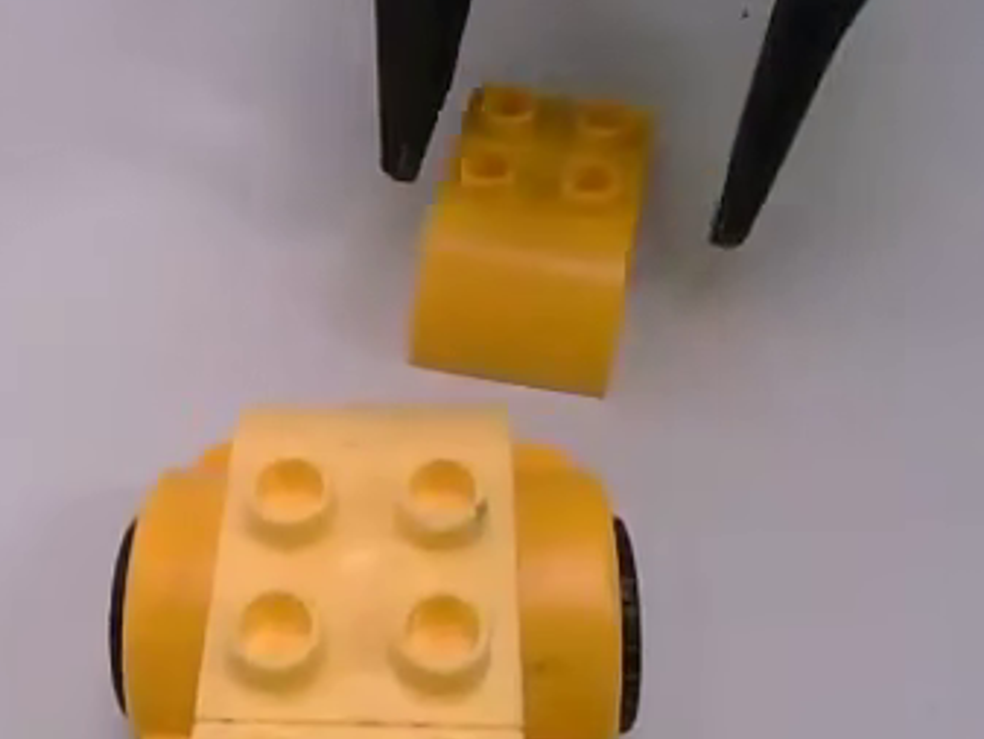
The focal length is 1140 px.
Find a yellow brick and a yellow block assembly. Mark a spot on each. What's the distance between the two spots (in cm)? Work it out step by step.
Yellow brick: pixel (366, 582), depth ~ 11.8 cm
Yellow block assembly: pixel (381, 652), depth ~ 11.4 cm
Gap in the image plane ~ 0.6 cm
Depth gap = 11.8 - 11.4 = 0.4 cm
Total distance = sqrt(gap in the image plane**2 + depth gap**2) = sqrt(0.6**2 + 0.4**2) = 0.7 cm
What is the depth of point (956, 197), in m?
0.21
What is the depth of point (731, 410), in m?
0.18
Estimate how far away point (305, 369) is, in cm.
18.8
